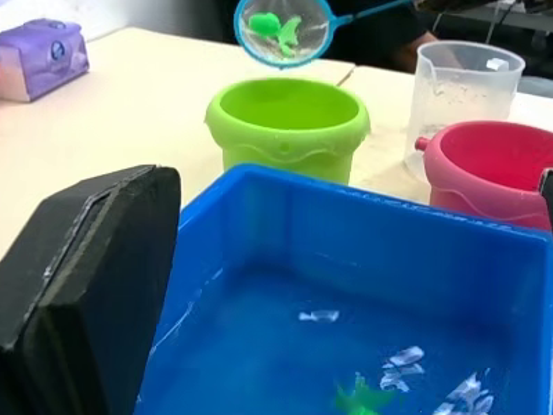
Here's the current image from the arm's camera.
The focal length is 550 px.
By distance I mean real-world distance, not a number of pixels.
From point (281, 231) to point (462, 323) it is 4.6 inches.
The estimated distance from point (552, 208) to point (503, 378) is 7.7 inches.
The distance from the camera to point (503, 378) comes out to 10.1 inches.
Between point (462, 323) and point (552, 208), the lens is nearest to point (552, 208).
Measured from the camera, point (357, 386) is 10.2 inches away.
